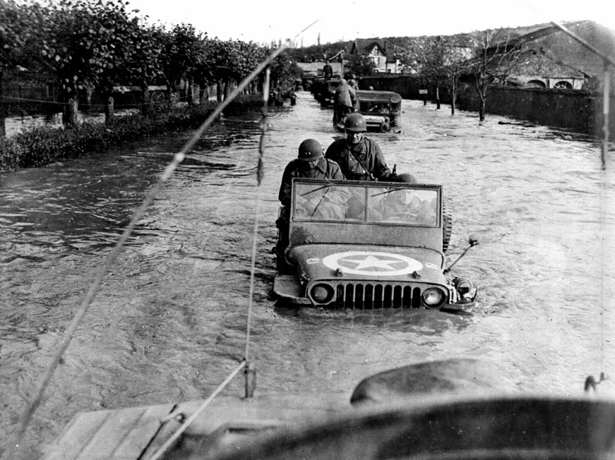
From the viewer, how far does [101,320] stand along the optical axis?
729 cm

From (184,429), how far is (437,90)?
1897 inches

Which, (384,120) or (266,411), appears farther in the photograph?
(384,120)

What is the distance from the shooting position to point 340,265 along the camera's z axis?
271 inches

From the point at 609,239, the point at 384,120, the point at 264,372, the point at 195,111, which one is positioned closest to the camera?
the point at 264,372

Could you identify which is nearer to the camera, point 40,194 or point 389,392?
point 389,392

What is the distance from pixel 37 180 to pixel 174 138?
1025 cm

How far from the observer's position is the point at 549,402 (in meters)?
1.88

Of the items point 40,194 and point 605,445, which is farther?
point 40,194

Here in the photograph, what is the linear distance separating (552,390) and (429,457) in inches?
172

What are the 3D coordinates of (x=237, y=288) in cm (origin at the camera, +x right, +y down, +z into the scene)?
(-85, 71, 854)

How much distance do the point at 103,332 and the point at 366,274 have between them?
8.72 feet

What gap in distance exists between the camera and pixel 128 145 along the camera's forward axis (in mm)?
23031

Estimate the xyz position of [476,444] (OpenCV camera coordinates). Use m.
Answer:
(0.44, 0.56, 1.84)

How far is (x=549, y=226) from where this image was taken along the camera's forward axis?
41.8 feet

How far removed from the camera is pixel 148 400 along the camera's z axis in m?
5.39

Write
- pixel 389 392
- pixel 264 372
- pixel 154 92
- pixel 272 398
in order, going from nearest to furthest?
pixel 389 392, pixel 272 398, pixel 264 372, pixel 154 92

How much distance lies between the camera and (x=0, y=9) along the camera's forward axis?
15.8 meters

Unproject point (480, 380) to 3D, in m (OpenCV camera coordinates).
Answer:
(0.72, 0.62, 2.92)

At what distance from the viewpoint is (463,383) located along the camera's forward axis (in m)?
2.88

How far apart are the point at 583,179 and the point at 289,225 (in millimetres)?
12638

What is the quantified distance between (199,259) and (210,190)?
5881 millimetres

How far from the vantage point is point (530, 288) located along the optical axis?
348 inches
